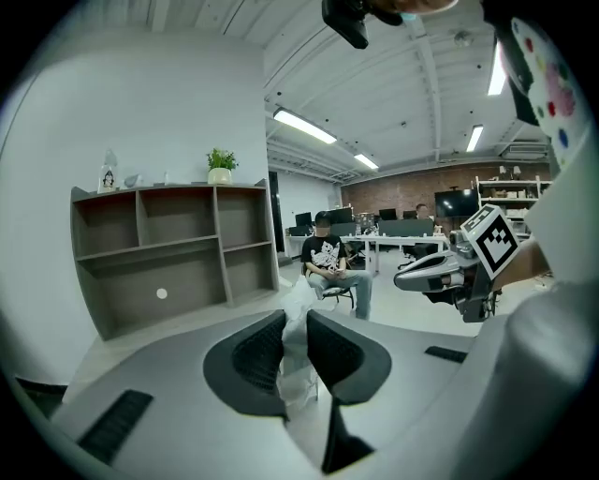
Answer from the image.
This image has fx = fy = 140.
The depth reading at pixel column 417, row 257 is 2.11 metres.
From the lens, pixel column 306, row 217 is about 3.59 metres away.
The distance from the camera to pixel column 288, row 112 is 1.40 metres.
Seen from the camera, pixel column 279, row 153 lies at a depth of 3.27 metres.
